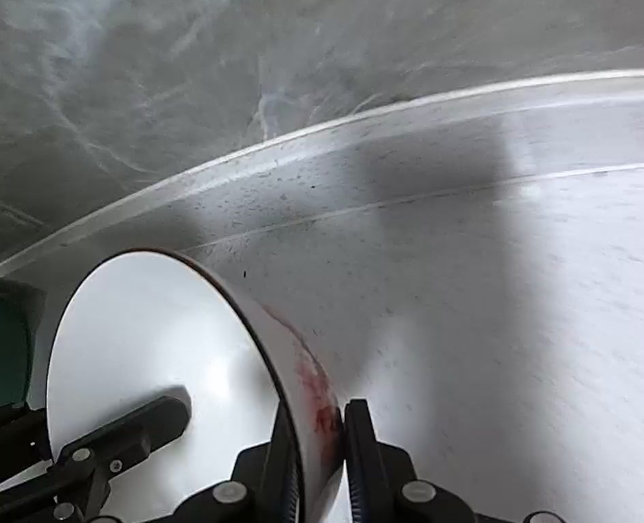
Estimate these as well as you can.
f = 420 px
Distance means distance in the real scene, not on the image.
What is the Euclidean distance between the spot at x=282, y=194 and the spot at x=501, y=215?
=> 127 mm
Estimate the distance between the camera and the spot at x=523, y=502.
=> 161 mm
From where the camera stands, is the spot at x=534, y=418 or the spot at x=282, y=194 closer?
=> The spot at x=534, y=418
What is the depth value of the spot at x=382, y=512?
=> 70 mm
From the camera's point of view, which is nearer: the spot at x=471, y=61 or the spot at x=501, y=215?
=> The spot at x=471, y=61
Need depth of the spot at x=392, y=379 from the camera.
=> 211 mm
